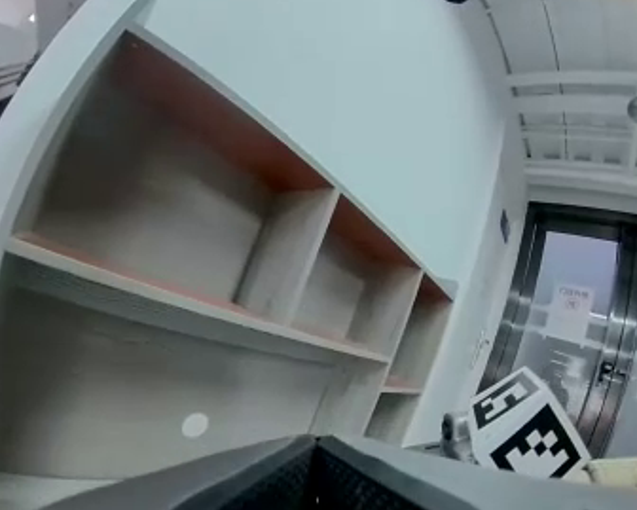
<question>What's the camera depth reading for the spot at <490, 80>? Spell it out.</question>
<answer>fifty inches</answer>
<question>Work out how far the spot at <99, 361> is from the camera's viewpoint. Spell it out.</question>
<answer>twelve inches</answer>
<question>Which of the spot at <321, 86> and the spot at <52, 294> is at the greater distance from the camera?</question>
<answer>the spot at <321, 86></answer>
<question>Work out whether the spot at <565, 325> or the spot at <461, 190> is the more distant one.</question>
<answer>the spot at <565, 325></answer>
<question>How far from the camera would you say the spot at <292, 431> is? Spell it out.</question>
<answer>twenty-three inches</answer>
